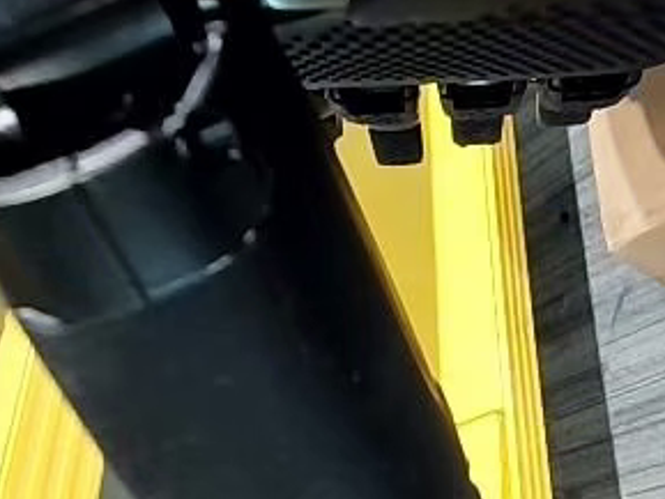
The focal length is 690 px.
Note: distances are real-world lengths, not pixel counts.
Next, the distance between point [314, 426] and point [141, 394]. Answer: 1.9 cm
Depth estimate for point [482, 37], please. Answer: 7.5 cm
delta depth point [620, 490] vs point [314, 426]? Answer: 61.9 cm
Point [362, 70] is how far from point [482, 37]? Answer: 1.6 cm
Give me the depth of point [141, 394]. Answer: 7.4 cm
